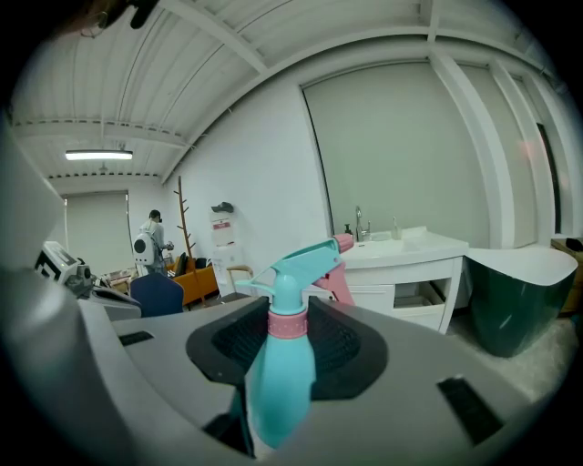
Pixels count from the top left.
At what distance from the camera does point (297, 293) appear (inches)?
3.9 inches.
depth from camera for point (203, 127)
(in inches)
63.2 inches.
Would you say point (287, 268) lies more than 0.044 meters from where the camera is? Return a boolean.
True
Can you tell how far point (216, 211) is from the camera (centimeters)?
142.2 centimeters.
